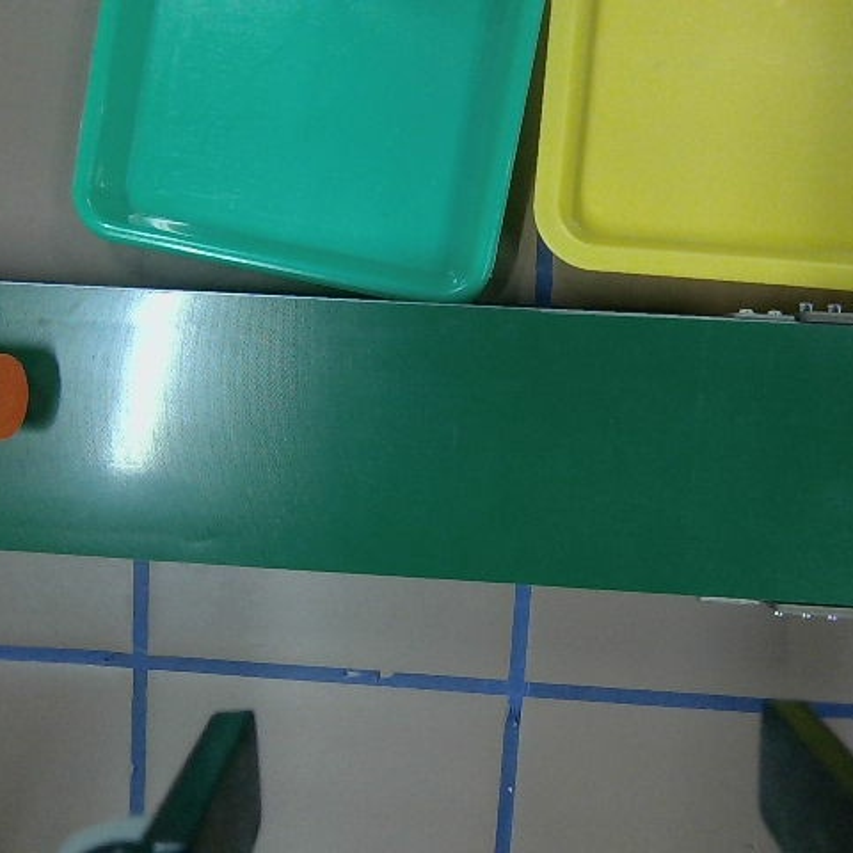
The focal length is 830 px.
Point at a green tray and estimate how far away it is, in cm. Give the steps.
Position in the image: (315, 141)
Opposite edges: (89, 90), (515, 156)
Apparent span = √((515 - 89)² + (156 - 90)²) = 431 px
Real span ≈ 25.3 cm
Depth = focal length · real span / apparent span = 830 · 25.3 / 431 = 48.7 cm
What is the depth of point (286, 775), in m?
0.544
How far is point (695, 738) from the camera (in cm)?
52.7
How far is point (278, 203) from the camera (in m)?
0.503
